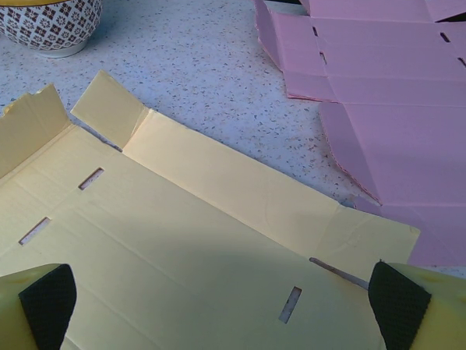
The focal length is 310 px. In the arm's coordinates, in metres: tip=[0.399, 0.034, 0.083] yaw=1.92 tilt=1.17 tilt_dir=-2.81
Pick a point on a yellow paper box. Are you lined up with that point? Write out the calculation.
Yellow paper box: at (188, 244)
Where the gripper would land if lowered straight down: (214, 334)
Gap right in the picture ≈ -0.016 m
Gap up in the picture ≈ 0.047 m
Picture right, in the arm's axes = (cos(yaw), sin(yaw)) = (cos(1.92), sin(1.92)) = (-0.342, 0.940)
Picture up, in the arm's axes = (-sin(yaw), cos(yaw)) = (-0.940, -0.342)
Move = gap right * picture right + gap up * picture up = -0.016 * (-0.342, 0.940) + 0.047 * (-0.940, -0.342) = (-0.039, -0.031) m
Target = tip + move = (0.399, 0.034) + (-0.039, -0.031) = (0.360, 0.003) m
Distance to move = sqrt((-0.039)^2 + (-0.031)^2) = 0.050 m
Lined up (within 0.02 m)? 0.050 >= 0.02, so no
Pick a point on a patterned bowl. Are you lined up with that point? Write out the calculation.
Patterned bowl: at (56, 30)
Where the gripper would land if lowered straight down: (214, 334)
Gap right in the picture ≈ -0.135 m
Gap up in the picture ≈ 0.216 m
Picture right, in the arm's axes = (cos(yaw), sin(yaw)) = (cos(1.92), sin(1.92)) = (-0.342, 0.940)
Picture up, in the arm's axes = (-sin(yaw), cos(yaw)) = (-0.940, -0.342)
Move = gap right * picture right + gap up * picture up = -0.135 * (-0.342, 0.940) + 0.216 * (-0.940, -0.342) = (-0.157, -0.201) m
Target = tip + move = (0.399, 0.034) + (-0.157, -0.201) = (0.242, -0.167) m
Distance to move = sqrt((-0.157)^2 + (-0.201)^2) = 0.255 m
Lined up (within 0.02 m)? 0.255 >= 0.02, so no
